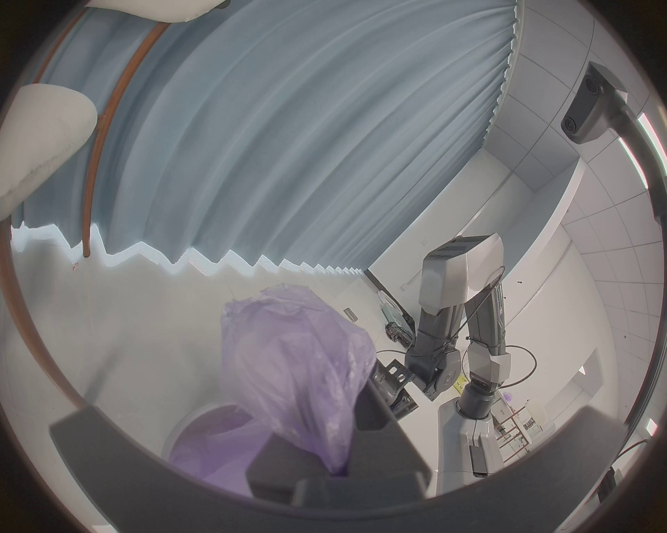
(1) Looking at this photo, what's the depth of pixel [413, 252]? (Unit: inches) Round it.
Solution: ~95 inches
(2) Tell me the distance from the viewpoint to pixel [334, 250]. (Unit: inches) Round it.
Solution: ~55 inches
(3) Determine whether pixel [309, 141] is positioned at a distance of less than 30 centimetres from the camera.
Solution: no
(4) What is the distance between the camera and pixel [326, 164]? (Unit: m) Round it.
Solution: ~0.67 metres
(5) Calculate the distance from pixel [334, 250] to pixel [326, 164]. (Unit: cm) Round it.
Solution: ~79 centimetres
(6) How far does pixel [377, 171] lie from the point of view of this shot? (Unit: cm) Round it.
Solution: ~94 centimetres
